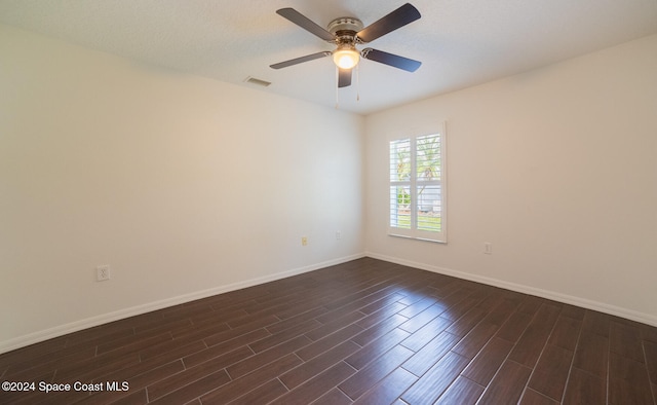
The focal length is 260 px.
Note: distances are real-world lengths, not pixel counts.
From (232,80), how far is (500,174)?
129 inches

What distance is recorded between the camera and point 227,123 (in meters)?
3.07

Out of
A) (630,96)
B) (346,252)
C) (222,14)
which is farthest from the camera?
(346,252)

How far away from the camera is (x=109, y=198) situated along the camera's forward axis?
2.39 m

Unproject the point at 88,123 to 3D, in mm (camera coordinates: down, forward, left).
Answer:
(-684, 2293, 2087)

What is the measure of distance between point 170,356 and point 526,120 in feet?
13.0

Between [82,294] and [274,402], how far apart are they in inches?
79.5

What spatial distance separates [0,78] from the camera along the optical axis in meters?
1.96

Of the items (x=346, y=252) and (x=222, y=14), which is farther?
(x=346, y=252)

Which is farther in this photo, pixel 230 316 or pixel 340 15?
pixel 230 316

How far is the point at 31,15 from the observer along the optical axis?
6.16ft

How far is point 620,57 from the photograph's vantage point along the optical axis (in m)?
2.34

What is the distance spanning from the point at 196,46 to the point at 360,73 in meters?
1.60

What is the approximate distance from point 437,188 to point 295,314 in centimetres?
247

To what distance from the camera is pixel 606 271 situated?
8.01 feet

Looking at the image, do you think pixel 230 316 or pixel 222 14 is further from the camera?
pixel 230 316

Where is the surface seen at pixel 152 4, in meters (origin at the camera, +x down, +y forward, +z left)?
(-1.34, 1.79, 1.19)

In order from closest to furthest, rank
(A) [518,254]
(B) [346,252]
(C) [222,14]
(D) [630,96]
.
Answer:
(C) [222,14], (D) [630,96], (A) [518,254], (B) [346,252]

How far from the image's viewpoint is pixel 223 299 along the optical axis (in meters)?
2.85

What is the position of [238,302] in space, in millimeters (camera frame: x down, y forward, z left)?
(1049, 2760, 941)

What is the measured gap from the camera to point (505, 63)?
2.65m

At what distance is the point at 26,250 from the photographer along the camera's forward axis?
205 centimetres

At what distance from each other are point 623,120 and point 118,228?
15.3ft
